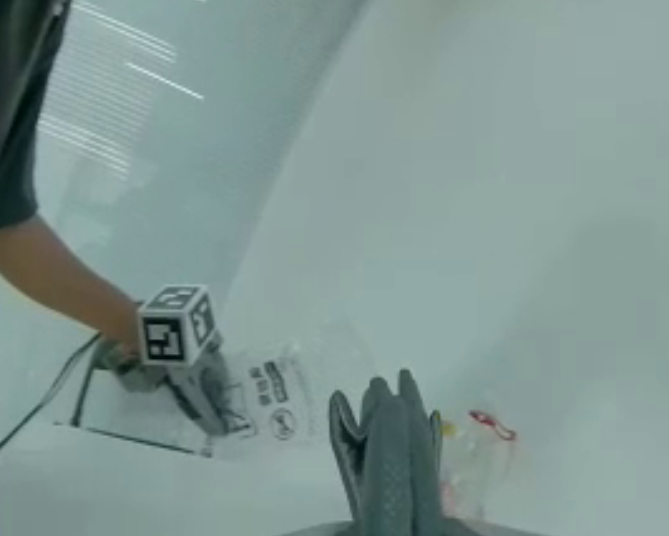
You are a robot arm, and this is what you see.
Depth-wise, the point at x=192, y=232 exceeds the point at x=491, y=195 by 0.77 m.
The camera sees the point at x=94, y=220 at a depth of 1.29 m.
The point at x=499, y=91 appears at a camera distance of 0.73 m.
